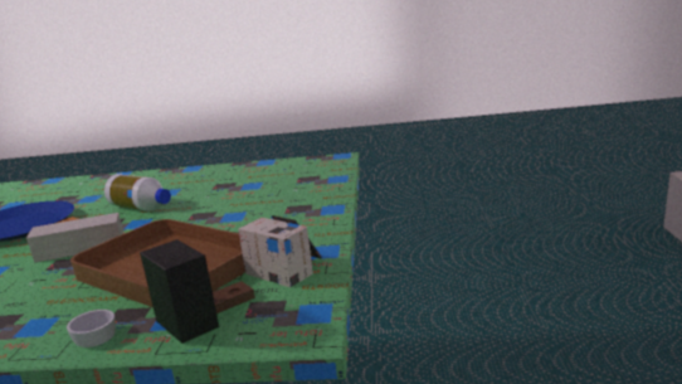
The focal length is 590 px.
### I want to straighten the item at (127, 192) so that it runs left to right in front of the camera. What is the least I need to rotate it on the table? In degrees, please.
31 deg

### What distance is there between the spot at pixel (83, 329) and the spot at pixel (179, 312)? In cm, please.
15 cm

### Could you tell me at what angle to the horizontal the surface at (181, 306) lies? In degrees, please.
90 deg

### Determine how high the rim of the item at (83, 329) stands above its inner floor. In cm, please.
2 cm

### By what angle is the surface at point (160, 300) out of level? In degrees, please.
90 deg

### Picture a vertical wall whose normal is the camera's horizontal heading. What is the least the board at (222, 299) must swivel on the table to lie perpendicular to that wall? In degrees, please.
54 deg

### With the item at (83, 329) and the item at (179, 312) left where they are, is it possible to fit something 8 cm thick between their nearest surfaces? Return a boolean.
false

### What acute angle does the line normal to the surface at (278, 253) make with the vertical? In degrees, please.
89 deg

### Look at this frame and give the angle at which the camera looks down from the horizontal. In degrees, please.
18 deg

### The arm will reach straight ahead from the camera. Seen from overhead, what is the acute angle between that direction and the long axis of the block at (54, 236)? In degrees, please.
76 deg

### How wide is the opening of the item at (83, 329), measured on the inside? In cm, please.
5 cm

